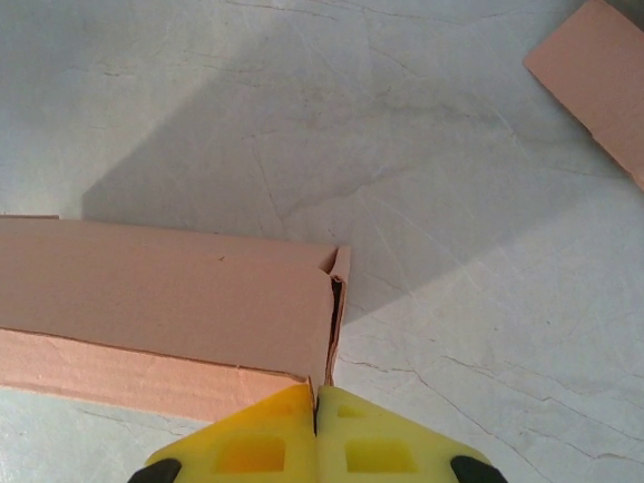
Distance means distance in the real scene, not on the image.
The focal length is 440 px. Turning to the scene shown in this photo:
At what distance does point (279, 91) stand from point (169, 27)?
64mm

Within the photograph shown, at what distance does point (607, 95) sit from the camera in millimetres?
181

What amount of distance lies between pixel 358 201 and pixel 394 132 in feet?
0.117

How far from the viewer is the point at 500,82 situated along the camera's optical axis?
19.6 cm

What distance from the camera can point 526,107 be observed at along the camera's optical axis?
0.640ft

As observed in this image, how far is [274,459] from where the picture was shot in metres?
0.070

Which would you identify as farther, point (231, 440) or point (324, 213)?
point (324, 213)

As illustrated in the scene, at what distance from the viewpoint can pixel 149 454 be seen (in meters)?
0.229

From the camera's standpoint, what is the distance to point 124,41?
215mm

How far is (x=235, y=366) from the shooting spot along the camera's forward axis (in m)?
0.089

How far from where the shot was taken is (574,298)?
0.649 feet

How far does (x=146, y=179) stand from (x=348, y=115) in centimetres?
10.5

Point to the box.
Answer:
[145,302]

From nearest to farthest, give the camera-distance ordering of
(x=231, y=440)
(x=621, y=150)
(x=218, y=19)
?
(x=231, y=440) → (x=621, y=150) → (x=218, y=19)

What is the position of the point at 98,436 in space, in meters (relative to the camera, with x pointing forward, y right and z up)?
(0.232, -0.122, -0.107)

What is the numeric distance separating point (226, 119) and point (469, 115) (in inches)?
4.45

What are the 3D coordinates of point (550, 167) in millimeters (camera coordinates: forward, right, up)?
(195, 101, 33)

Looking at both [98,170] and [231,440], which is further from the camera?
[98,170]
